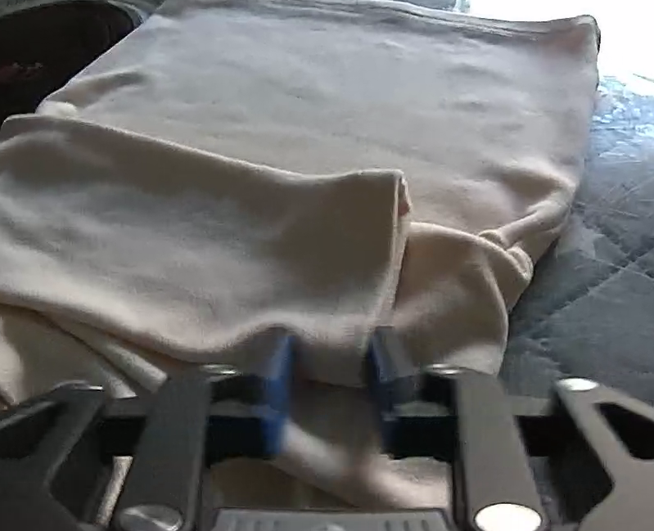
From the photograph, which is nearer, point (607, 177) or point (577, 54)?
point (607, 177)

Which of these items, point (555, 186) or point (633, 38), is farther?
point (633, 38)

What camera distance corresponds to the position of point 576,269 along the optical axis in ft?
0.70

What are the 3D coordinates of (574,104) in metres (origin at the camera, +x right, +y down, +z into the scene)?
(0.121, -0.076, 0.271)

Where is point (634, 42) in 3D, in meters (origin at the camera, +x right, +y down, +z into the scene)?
(0.193, -0.134, 0.325)

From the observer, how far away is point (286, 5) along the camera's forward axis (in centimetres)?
37.3

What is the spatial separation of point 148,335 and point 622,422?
0.14 m

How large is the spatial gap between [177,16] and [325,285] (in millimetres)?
271

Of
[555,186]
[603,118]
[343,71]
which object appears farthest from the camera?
[343,71]

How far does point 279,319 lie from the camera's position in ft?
0.61

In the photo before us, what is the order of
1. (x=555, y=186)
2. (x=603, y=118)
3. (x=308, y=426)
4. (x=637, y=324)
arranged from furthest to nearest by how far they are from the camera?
(x=603, y=118), (x=555, y=186), (x=637, y=324), (x=308, y=426)

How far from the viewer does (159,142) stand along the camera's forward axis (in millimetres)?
243

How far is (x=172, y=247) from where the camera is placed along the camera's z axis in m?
0.22

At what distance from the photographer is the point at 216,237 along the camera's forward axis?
223 mm

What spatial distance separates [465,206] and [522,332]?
2.29 inches

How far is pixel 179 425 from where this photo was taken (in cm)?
8.9

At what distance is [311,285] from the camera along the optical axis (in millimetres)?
196

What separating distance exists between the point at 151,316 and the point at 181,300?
0.48 inches

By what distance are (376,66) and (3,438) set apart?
0.906ft

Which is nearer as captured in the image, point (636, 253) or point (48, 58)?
point (636, 253)

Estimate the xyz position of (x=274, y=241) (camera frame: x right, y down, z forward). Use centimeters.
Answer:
(-1.8, -0.8, 21.4)

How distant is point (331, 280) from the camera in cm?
19.4

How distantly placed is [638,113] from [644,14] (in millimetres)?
137
